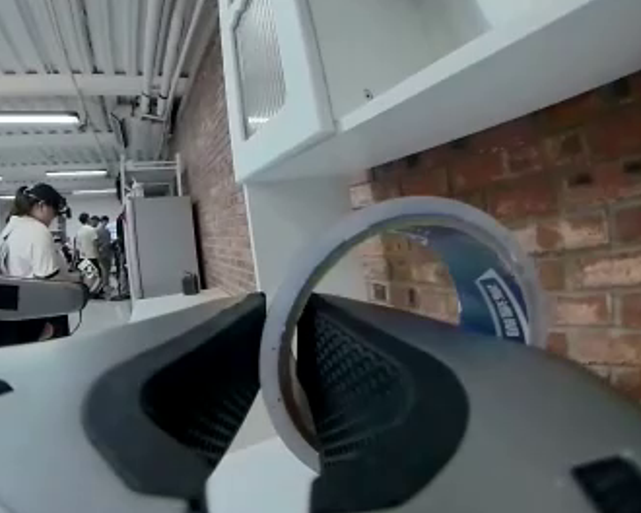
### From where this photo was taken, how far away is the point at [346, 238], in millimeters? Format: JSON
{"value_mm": 99}

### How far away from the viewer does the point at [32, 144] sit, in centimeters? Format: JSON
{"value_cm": 271.8}

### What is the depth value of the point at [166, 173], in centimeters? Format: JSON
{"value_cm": 275.9}

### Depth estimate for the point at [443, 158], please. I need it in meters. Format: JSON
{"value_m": 0.517}

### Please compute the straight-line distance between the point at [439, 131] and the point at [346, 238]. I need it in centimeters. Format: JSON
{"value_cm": 32.2}

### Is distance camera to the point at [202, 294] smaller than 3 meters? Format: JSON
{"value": true}

